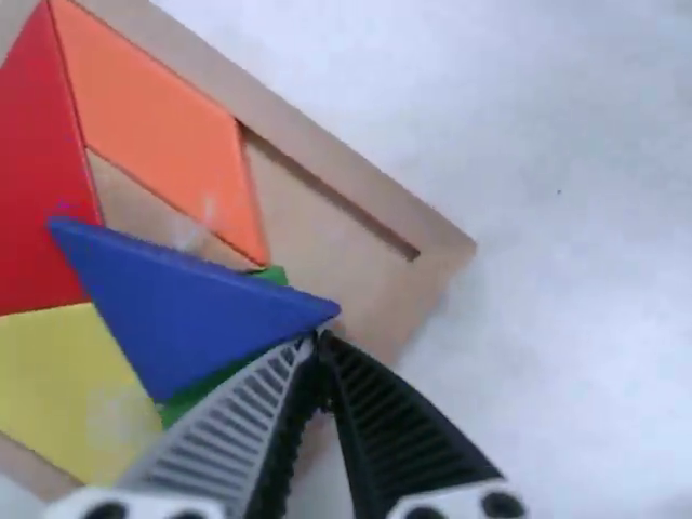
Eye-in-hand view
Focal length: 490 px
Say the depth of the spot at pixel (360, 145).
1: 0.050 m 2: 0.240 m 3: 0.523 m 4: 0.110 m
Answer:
4
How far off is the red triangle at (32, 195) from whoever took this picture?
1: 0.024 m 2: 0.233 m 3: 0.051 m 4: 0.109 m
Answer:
4
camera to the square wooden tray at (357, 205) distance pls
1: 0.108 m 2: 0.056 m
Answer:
1
